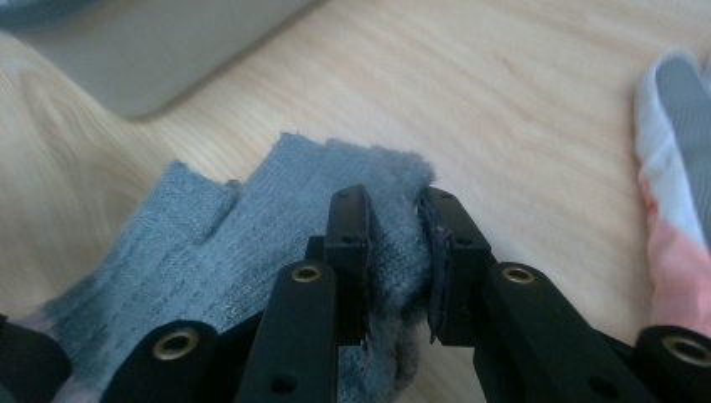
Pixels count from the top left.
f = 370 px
what is distance of the spot at pixel 654,224 to the camera
Answer in cm. Number only.
13.9
I'm trying to figure out if the spot at pixel 369,24 or the spot at pixel 661,96 is closer to the camera. Which?
spot at pixel 661,96
Distance of the spot at pixel 101,54 from the lens (cm)? Number only.
19.8
Is it more than 30 cm from the camera to the spot at pixel 71,34?
Nope.
Let me know the depth of the spot at pixel 569,245. Answer in cm. Number only.
15.8
How far is the spot at pixel 101,54 located from the spot at pixel 376,93 (cm)? Number only.
15.4
i need the depth for the spot at pixel 376,93
Answer in cm. Number only.
22.2
